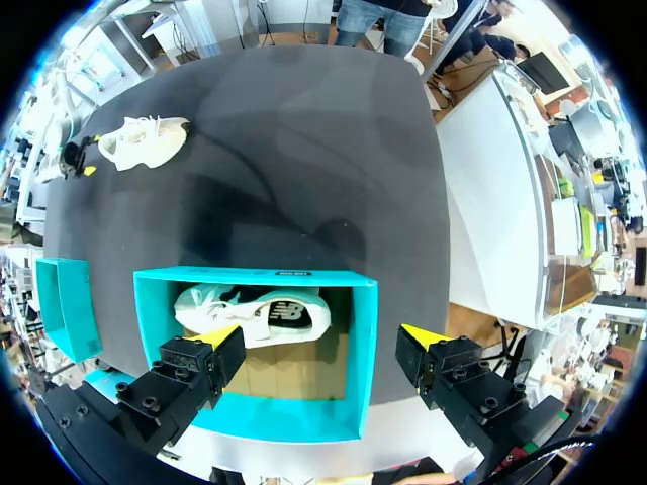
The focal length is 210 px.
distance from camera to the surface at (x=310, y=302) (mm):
302
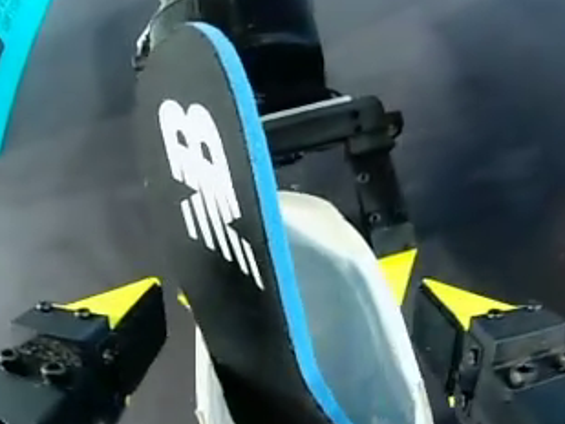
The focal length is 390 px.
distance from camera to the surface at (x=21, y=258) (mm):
285
